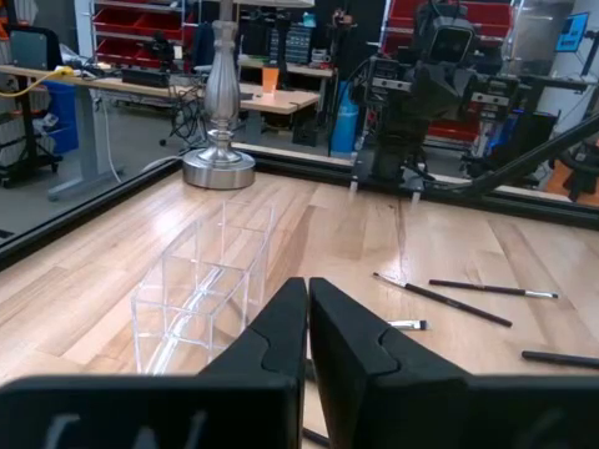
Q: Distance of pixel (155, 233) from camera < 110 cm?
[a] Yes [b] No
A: [a]
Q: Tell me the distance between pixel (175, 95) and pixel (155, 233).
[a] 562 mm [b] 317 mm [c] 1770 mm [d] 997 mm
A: [c]
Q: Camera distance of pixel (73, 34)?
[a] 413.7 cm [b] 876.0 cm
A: [a]
